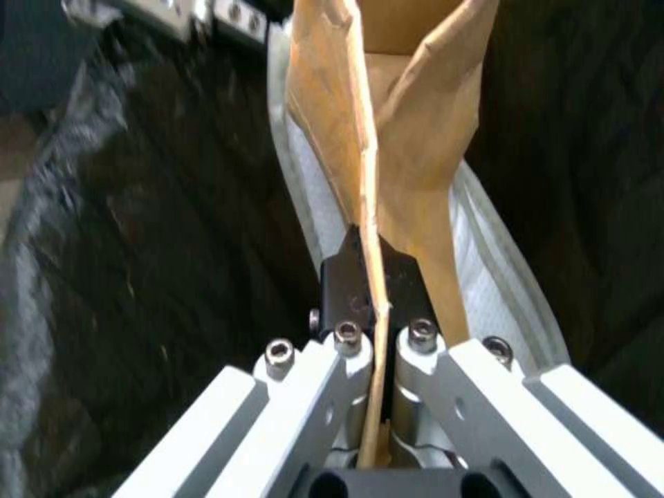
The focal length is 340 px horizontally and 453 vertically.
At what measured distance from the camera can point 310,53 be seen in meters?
0.13

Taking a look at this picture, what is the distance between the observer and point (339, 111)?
12.9cm

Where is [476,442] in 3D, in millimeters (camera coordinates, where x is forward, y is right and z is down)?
(72, 31, 31)

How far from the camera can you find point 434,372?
8.3cm

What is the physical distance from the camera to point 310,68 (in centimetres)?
13.7

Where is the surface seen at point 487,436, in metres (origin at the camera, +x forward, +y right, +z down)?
(0.068, 0.031, 0.029)

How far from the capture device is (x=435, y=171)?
180 millimetres

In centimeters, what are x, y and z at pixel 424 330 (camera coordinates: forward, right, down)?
(9.4, 2.5, 1.7)

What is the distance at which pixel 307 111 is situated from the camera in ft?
0.49

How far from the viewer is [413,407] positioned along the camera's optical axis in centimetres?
9.1

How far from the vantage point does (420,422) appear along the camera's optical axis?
0.300 feet

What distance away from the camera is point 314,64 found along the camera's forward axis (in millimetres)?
133
